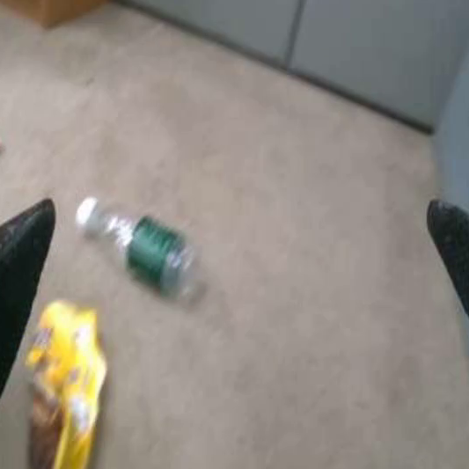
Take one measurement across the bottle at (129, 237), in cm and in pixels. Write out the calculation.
True span ≈ 18.2 cm
Edges: (78, 205), (199, 281)
Apparent span = √((199 − 78)² + (281 − 205)²) = 143 px
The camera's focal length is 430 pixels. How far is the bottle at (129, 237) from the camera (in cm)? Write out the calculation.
Distance from the camera = focal length × true span / apparent span = 430 × 18.2 / 143 = 54.7 cm
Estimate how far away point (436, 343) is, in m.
0.566
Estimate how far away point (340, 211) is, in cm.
76.0
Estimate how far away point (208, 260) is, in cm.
60.7
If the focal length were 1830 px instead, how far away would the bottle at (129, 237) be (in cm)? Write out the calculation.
Distance from the camera = focal length × true span / apparent span = 1830 × 18.2 / 143 = 232.9 cm
